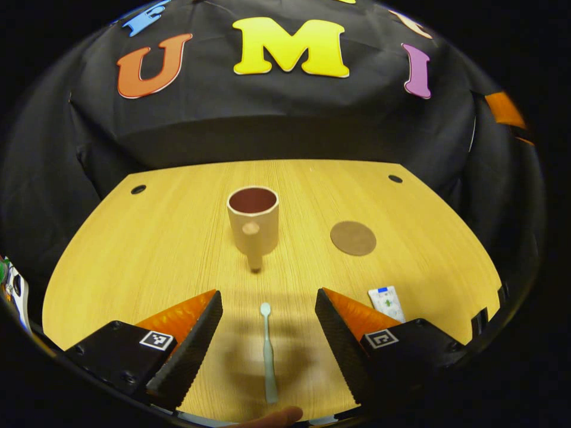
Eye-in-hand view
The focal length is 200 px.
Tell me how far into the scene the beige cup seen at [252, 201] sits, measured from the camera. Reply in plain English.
Looks like 301mm.
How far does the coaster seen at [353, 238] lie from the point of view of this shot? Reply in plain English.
Looks like 315mm.
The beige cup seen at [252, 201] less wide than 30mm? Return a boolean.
false
